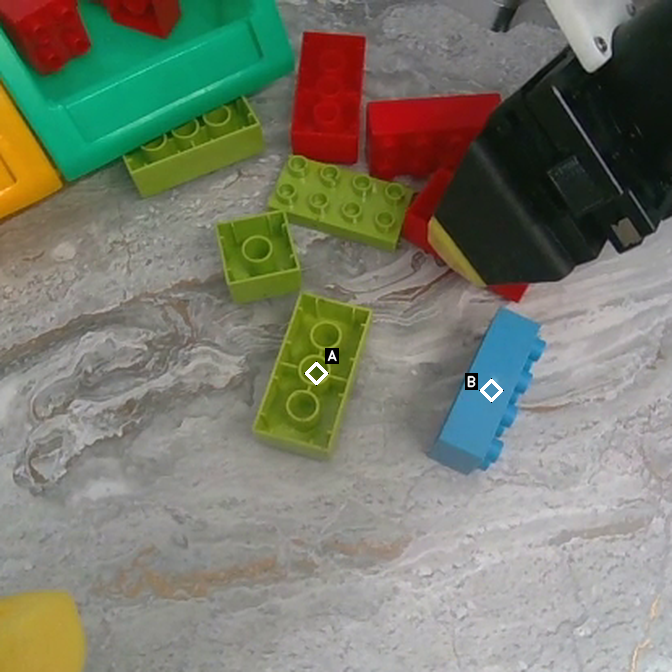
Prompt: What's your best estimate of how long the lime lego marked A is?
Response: About 6.5cm.

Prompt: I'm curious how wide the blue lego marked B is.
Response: About 2.4cm.

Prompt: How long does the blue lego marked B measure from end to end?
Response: About 6.8cm.

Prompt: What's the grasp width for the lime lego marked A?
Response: About 3.4cm.

